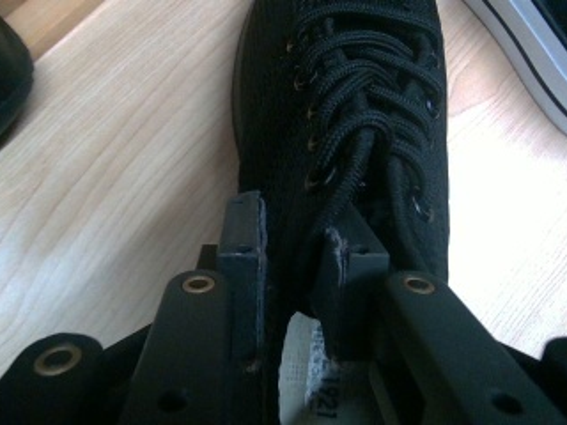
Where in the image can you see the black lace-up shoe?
(353,115)

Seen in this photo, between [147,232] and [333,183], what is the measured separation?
0.400 ft

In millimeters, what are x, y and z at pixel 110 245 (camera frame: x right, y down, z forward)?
(-84, 16, 181)

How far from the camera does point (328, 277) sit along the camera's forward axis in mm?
85

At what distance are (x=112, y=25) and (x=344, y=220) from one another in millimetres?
183

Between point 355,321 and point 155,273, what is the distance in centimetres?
12.6

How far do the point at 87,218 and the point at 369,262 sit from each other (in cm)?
15.3

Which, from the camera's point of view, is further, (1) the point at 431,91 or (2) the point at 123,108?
(2) the point at 123,108

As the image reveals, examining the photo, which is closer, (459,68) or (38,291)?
(38,291)

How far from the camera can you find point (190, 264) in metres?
0.185

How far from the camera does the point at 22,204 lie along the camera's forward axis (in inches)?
6.99

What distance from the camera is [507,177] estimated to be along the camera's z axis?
217mm

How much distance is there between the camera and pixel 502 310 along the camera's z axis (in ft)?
0.670

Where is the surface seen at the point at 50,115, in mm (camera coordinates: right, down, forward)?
(-119, -50, 187)

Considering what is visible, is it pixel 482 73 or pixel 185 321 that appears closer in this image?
pixel 185 321

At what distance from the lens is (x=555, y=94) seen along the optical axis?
0.213 m

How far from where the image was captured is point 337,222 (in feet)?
0.301

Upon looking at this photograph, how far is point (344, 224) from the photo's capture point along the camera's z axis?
0.297 ft
